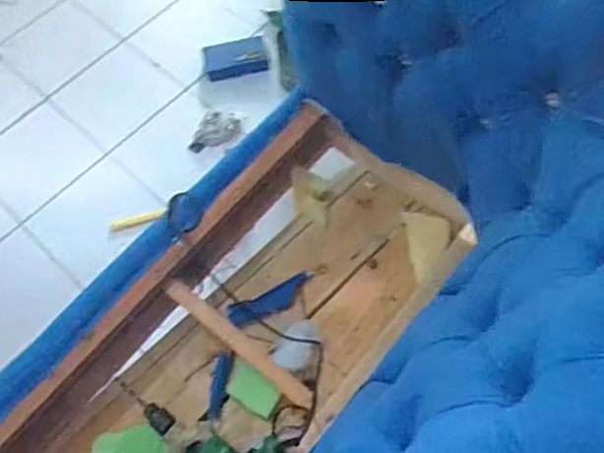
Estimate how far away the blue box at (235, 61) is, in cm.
170.5
